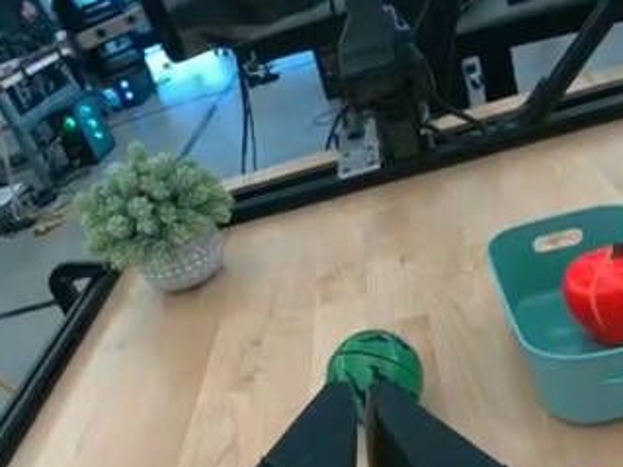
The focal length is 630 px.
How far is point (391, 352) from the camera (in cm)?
38.2
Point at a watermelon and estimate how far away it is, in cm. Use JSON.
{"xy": [372, 364], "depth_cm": 37.5}
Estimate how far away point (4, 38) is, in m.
4.583
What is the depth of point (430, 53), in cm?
105.7
